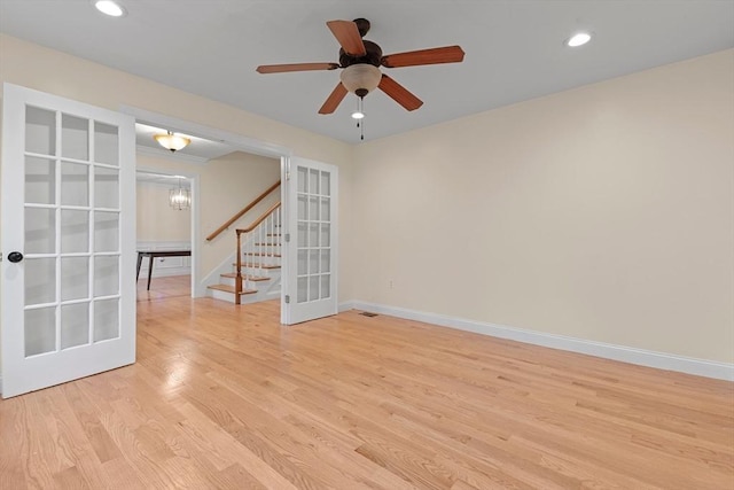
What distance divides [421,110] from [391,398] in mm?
2906

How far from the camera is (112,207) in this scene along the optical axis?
258 centimetres

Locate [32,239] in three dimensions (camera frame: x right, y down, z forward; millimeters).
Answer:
(-2366, -41, 2229)

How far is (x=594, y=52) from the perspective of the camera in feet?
7.84

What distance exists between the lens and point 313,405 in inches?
79.2

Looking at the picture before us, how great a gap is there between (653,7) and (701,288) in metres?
2.09

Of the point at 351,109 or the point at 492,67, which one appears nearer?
the point at 492,67

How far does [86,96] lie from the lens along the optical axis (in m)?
2.49

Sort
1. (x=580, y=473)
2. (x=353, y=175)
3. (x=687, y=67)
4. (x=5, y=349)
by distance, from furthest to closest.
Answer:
(x=353, y=175)
(x=687, y=67)
(x=5, y=349)
(x=580, y=473)

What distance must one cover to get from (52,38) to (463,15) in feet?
9.32

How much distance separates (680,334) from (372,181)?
12.0ft

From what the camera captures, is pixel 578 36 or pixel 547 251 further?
pixel 547 251

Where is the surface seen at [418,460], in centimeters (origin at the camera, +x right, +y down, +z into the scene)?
(25, 104, 152)

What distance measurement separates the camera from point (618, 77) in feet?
9.12

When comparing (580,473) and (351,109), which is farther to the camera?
(351,109)

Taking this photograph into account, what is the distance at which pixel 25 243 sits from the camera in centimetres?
219

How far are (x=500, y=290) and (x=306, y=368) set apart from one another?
223cm

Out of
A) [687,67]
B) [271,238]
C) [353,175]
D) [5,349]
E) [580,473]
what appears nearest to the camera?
[580,473]

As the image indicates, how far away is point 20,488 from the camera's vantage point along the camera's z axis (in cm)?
132

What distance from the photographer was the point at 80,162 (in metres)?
2.39

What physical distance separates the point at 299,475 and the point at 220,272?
519 cm

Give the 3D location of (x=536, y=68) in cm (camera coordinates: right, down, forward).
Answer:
(141, -147, 262)

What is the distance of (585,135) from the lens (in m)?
2.96
